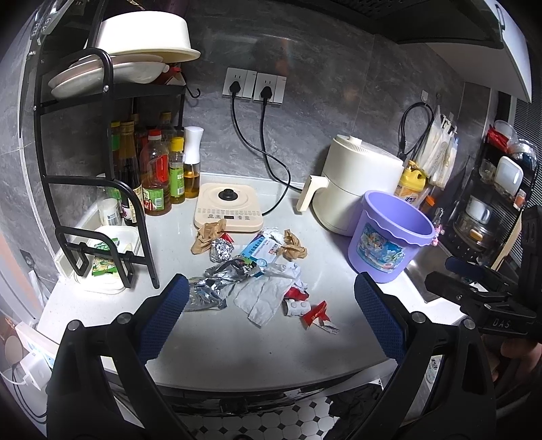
Along the camera's viewing axis, the purple bucket at <389, 237> is 36.3 centimeters out.
Looking through the camera, the white air fryer at <356, 189> is about 49.6 centimeters away.
Of the two, the cream hotplate at <228, 206> and the black rack at <108, 160>, the farther is the cream hotplate.
In camera coordinates, the wall sockets at <254, 86> has a depth of 51.2 centimeters.
Of the point at <166, 204> and the foil ball at <221, 248>, the lower depth value goes to the foil ball at <221, 248>.
Out of the point at <272, 236> and the point at <414, 162>, closest to the camera is the point at <272, 236>.
The point at <342, 257> and the point at <336, 118> differ in depth, and the closer of them is the point at <342, 257>.
distance from the foil ball at <221, 248> to the wall sockets at <254, 86> is roughly 45.6 centimeters
